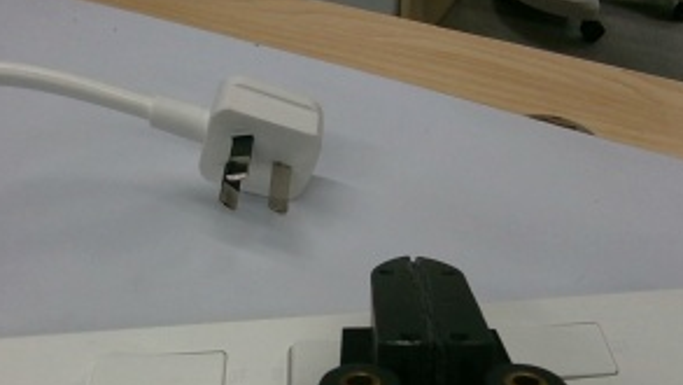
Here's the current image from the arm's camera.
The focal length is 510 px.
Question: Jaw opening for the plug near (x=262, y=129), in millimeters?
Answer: 36mm

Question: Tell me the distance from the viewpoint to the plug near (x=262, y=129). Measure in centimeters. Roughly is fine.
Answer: 16cm

